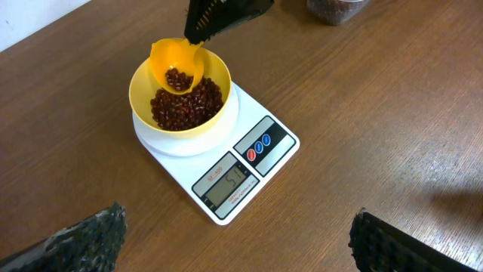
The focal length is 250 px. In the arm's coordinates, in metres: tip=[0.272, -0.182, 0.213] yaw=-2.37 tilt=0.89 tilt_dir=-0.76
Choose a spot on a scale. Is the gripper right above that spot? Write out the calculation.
Scale: at (222, 163)
Where the gripper would land: (249, 240)
Offset right in the picture ≈ -0.034 m
Offset up in the picture ≈ 0.090 m
Picture right, in the arm's axes = (cos(yaw), sin(yaw)) = (cos(-2.37), sin(-2.37)) = (-0.717, -0.697)
Picture up, in the arm's axes = (-sin(yaw), cos(yaw)) = (0.697, -0.717)
Move = offset right × picture right + offset up × picture up = -0.034 × (-0.717, -0.697) + 0.090 × (0.697, -0.717) = (0.087, -0.041) m
Goal = tip + move = (0.272, -0.182) + (0.087, -0.041) = (0.359, -0.223) m
Distance to move = √(0.087² + (-0.041)²) = 0.096 m
Lined up (within 0.02 m)? 0.096 ≥ 0.02, so no
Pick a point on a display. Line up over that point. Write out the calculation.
Display: at (234, 177)
Where the gripper would land: (249, 240)
Offset right in the picture ≈ -0.019 m
Offset up in the picture ≈ 0.073 m
Picture right, in the arm's axes = (cos(yaw), sin(yaw)) = (cos(-2.37), sin(-2.37)) = (-0.717, -0.697)
Picture up, in the arm's axes = (-sin(yaw), cos(yaw)) = (0.697, -0.717)
Move = offset right × picture right + offset up × picture up = -0.019 × (-0.717, -0.697) + 0.073 × (0.697, -0.717) = (0.065, -0.039) m
Goal = tip + move = (0.272, -0.182) + (0.065, -0.039) = (0.337, -0.221) m
Distance to move = √(0.065² + (-0.039)²) = 0.076 m
Lined up already (within 0.02 m)? 0.076 ≥ 0.02, so no
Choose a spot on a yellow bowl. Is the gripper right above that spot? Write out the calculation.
Yellow bowl: at (145, 85)
Where the gripper would land: (249, 240)
Offset right in the picture ≈ -0.130 m
Offset up in the picture ≈ 0.176 m
Picture right, in the arm's axes = (cos(yaw), sin(yaw)) = (cos(-2.37), sin(-2.37)) = (-0.717, -0.697)
Picture up, in the arm's axes = (-sin(yaw), cos(yaw)) = (0.697, -0.717)
Move = offset right × picture right + offset up × picture up = -0.130 × (-0.717, -0.697) + 0.176 × (0.697, -0.717) = (0.216, -0.036) m
Goal = tip + move = (0.272, -0.182) + (0.216, -0.036) = (0.488, -0.218) m
Distance to move = √(0.216² + (-0.036)²) = 0.219 m
Lined up (within 0.02 m)? 0.219 ≥ 0.02, so no
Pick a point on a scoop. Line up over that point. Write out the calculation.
Scoop: at (173, 52)
Where the gripper would land: (249, 240)
Offset right in the picture ≈ -0.088 m
Offset up in the picture ≈ 0.202 m
Picture right, in the arm's axes = (cos(yaw), sin(yaw)) = (cos(-2.37), sin(-2.37)) = (-0.717, -0.697)
Picture up, in the arm's axes = (-sin(yaw), cos(yaw)) = (0.697, -0.717)
Move = offset right × picture right + offset up × picture up = -0.088 × (-0.717, -0.697) + 0.202 × (0.697, -0.717) = (0.204, -0.083) m
Goal = tip + move = (0.272, -0.182) + (0.204, -0.083) = (0.476, -0.265) m
Distance to move = √(0.204² + (-0.083)²) = 0.220 m
Lined up already (within 0.02 m)? 0.220 ≥ 0.02, so no
